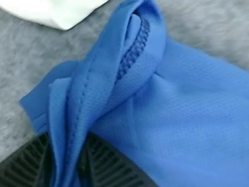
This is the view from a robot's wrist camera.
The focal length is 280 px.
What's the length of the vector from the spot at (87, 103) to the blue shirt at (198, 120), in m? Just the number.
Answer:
0.064
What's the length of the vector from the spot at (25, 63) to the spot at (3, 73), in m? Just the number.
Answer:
0.017
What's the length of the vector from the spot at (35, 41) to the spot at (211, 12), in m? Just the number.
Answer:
0.123
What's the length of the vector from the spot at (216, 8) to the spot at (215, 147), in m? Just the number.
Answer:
0.095
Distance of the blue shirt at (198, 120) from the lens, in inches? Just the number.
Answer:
6.0
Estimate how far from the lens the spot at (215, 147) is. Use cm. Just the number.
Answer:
15.2
